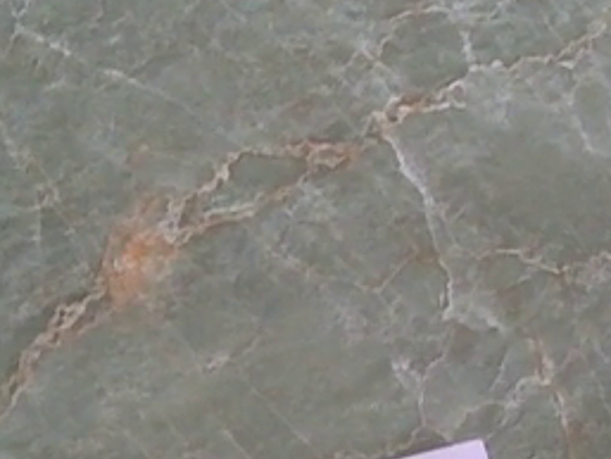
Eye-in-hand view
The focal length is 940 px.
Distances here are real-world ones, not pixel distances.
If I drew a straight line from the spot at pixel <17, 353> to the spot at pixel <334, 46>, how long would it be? 0.091m.
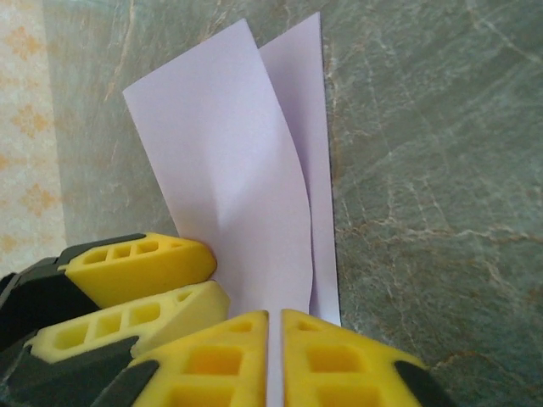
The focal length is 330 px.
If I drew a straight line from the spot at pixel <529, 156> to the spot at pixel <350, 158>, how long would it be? 0.042m.
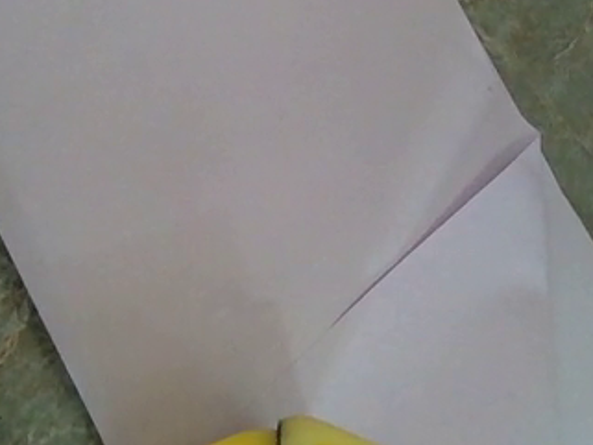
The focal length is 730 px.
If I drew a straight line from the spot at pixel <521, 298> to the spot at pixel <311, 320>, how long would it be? 0.042m.
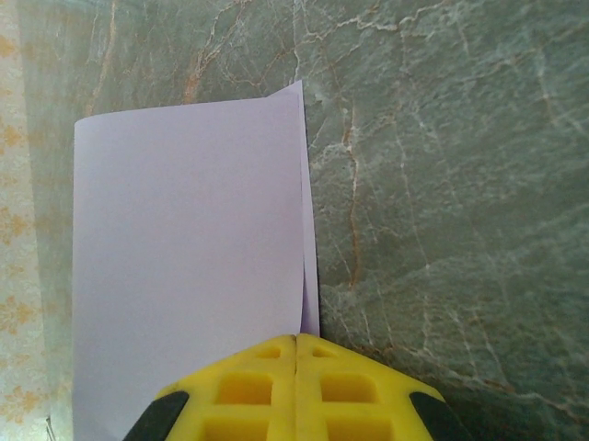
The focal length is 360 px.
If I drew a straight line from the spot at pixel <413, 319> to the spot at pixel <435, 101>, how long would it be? 0.043m.
